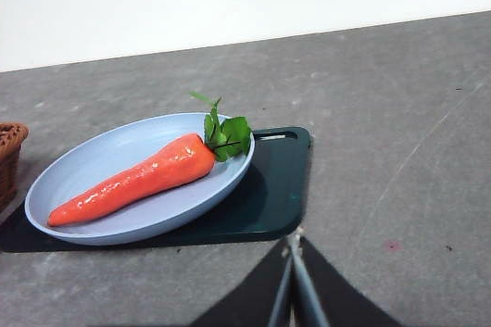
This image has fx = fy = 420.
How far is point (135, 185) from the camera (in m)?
0.348
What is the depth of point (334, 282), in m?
0.097
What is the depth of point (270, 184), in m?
0.364
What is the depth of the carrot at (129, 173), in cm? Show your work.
True size ≈ 16.8 cm
Edge pixels: (47, 219), (229, 118)
Size in pixels = √((229 − 47)² + (219 − 118)²) = 208 px
Depth = focal length × true size ÷ size in pixels = 420 × 16.8 ÷ 208 = 33.9 cm
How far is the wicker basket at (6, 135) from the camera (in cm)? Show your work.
True size ≈ 8.0 cm
Edge pixels: (8, 122), (8, 203)
Size in pixels = 203 − 122 = 81 px
Depth = focal length × true size ÷ size in pixels = 420 × 8.0 ÷ 81 = 41.5 cm
